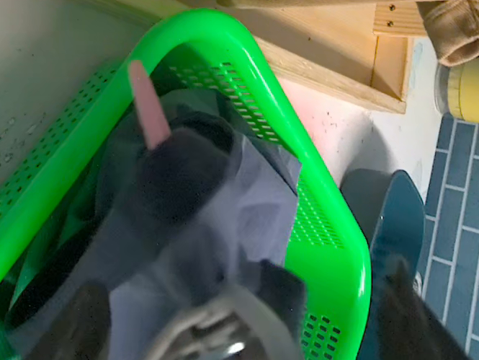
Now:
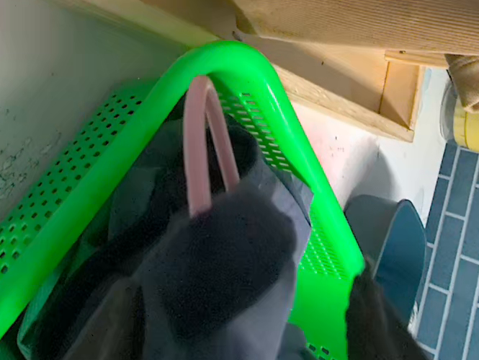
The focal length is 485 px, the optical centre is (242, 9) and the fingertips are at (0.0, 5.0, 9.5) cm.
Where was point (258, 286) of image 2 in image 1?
[215, 186]
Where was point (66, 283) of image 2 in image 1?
[52, 251]
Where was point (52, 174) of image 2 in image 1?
[36, 150]
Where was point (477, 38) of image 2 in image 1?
out of view
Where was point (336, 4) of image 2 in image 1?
out of view
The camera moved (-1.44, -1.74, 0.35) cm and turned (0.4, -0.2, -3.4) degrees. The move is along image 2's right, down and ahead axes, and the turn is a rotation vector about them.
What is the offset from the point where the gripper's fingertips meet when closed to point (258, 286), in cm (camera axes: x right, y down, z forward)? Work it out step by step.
Same point in image 1: (215, 186)
Lens distortion: small
With the camera's turn undone = (215, 186) rotated by (-0.4, 0.2, 3.4) degrees = (206, 188)
Parallax in y = 188 - 286 = -98 px
Pixels from centre = 188 - 9 = 179 px
Depth = (focal length · move down - pixels from centre · move ahead) / parallax = (485 · (-1.74) - 179 · 0.35) / (-98) = (-843.9 - 62.65) / (-98) = -906.55 / (-98) = 9.3 cm
Right of the camera ≈ 0.3 cm
Down from the camera ≈ 4.9 cm
From the fingertips = (right, down, depth) - fingertips = (0.3, 4.9, 9.3) - (0.0, 5.0, 9.5) = (0.3, -0.1, -0.2) cm
Would closing now pinch that exact spot? yes
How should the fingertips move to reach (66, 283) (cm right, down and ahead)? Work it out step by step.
Same point in image 1: (52, 251)
Lens distortion: small
With the camera's turn undone = (52, 251) rotated by (-0.4, 0.2, 3.4) degrees = (39, 243)
Parallax in y = 243 - 283 = -40 px
Pixels from centre = 243 - 9 = 234 px
Depth = (focal length · move down - pixels from centre · move ahead) / parallax = (485 · (-1.74) - 234 · 0.35) / (-40) = (-843.9 - 81.9) / (-40) = -925.8 / (-40) = 23.1 cm
Right of the camera ≈ -8.3 cm
Down from the camera ≈ 12.1 cm
From the fingertips = (right, down, depth) - fingertips = (-8.3, 12.1, 23.1) - (0.0, 5.0, 9.5) = (-8.3, 7.1, 13.6) cm
Would closing now pinch that exact spot? no
